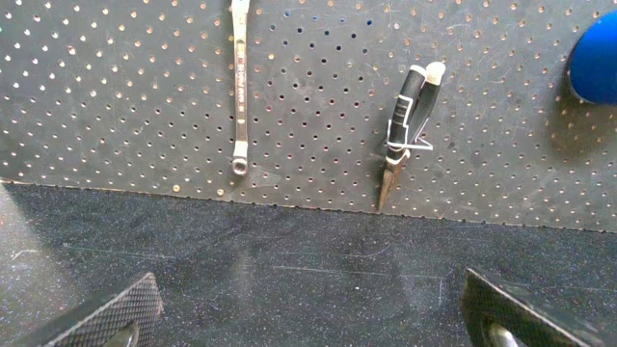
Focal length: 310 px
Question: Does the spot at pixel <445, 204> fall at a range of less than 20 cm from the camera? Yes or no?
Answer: No

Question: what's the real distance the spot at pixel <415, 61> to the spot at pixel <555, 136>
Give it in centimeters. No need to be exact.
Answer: Estimated: 18 cm.

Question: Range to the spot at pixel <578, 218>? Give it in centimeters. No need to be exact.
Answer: It's roughly 38 cm from the lens.

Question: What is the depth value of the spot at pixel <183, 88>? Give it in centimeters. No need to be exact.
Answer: Depth: 32 cm.

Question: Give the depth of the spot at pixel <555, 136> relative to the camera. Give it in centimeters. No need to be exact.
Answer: 33 cm or so.

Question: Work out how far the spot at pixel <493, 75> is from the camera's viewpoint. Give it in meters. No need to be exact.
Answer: 0.31 m or so.

